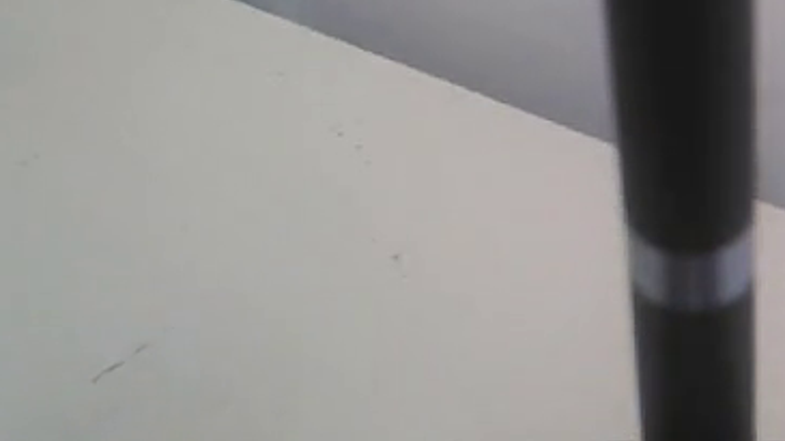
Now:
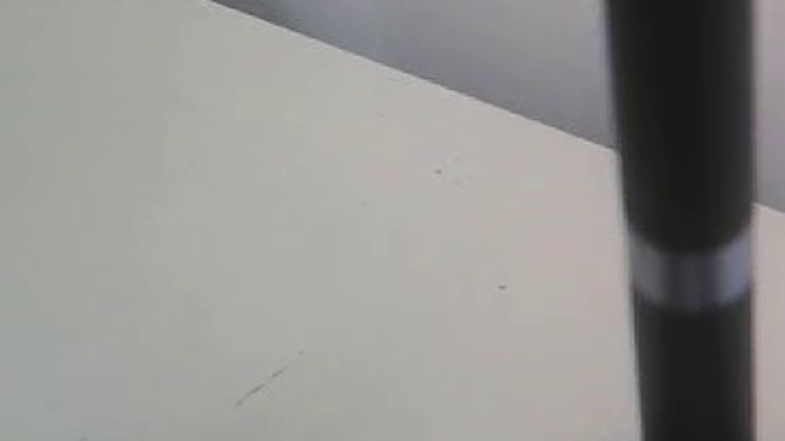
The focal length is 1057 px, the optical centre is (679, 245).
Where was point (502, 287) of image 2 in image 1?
[396, 256]
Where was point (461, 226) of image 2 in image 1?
[357, 191]
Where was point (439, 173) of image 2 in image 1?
[339, 134]
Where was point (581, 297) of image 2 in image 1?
[481, 268]
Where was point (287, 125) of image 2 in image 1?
[179, 83]
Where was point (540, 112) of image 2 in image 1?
[462, 74]
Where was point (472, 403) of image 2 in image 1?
[351, 382]
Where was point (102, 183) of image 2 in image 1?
out of view
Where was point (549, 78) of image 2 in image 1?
[469, 37]
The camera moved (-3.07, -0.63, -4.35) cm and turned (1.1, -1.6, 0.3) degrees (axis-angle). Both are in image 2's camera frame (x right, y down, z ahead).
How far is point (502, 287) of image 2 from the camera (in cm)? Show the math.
Same point in image 1: (396, 256)
Lens distortion: small
Corrected for the turn = (396, 256) rotated by (-1.1, 1.6, -0.3) degrees = (427, 278)
Shift in x = 427 - 502 = -75 px
Pixels from centre = 427 - 679 = -252 px
Depth = (focal length * move right - pixels from centre * move ahead) / shift = (1057 * (-3.07) - (-252) * (-4.35)) / (-75) = (-3244.99 - 1096.2) / (-75) = -4341.19 / (-75) = 57.9 cm
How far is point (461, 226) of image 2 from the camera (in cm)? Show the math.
Same point in image 1: (357, 191)
Lens distortion: small
Corrected for the turn = (357, 191) rotated by (-1.1, 1.6, -0.3) degrees = (389, 213)
Shift in x = 389 - 461 = -72 px
Pixels from centre = 389 - 679 = -290 px
Depth = (focal length * move right - pixels from centre * move ahead) / shift = (1057 * (-3.07) - (-290) * (-4.35)) / (-72) = (-3244.99 - 1261.5) / (-72) = -4506.49 / (-72) = 62.6 cm
